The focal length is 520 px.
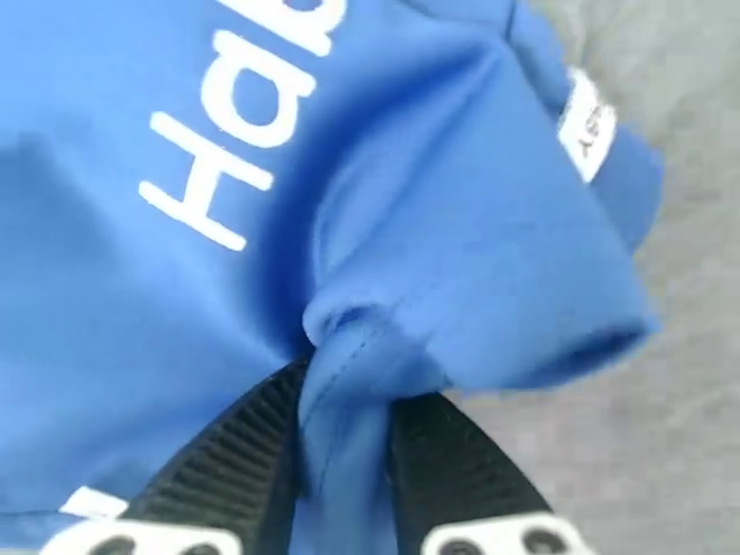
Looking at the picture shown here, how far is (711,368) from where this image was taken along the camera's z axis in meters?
0.15

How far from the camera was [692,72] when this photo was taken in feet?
0.39

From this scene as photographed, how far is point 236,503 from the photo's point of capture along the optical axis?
84 millimetres

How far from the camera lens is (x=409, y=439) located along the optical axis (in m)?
0.10

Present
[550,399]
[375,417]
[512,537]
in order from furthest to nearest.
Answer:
1. [550,399]
2. [375,417]
3. [512,537]

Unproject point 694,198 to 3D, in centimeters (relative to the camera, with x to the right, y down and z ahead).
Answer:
(8.1, -1.9, 13.0)

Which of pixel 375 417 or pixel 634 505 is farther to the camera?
pixel 634 505

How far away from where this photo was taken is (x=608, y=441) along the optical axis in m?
0.16

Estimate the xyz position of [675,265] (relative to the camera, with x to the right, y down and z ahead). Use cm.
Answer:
(8.1, -0.2, 13.8)

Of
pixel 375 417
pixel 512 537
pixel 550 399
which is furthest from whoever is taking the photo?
pixel 550 399

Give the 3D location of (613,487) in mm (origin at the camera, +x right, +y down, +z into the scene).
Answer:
(80, 69, 170)

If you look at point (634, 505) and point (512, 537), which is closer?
point (512, 537)

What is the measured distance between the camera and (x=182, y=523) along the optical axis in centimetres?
8.0

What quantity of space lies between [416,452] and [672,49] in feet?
0.34

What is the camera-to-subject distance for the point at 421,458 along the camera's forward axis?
0.308 ft

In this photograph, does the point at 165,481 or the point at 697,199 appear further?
the point at 697,199

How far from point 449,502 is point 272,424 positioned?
3.7 cm

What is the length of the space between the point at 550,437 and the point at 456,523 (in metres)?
0.09

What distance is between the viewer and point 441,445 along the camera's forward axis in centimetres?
9.7

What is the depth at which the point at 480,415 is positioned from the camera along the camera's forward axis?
6.13 inches

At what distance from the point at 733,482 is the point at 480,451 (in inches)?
5.27

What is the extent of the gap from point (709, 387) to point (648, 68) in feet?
0.32

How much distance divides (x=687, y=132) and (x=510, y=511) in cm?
9.7
